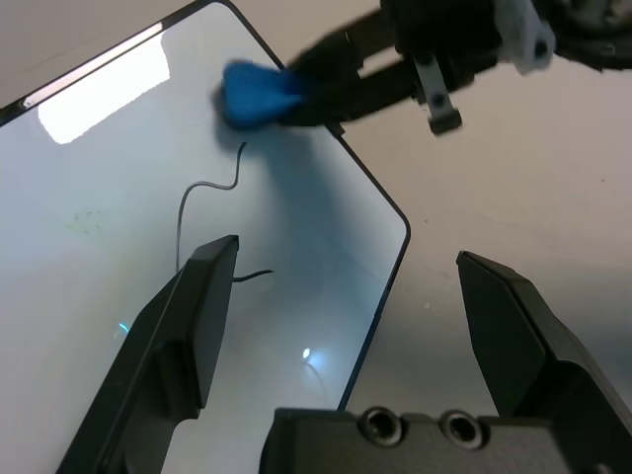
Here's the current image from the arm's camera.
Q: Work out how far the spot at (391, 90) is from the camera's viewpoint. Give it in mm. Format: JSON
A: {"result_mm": 199}
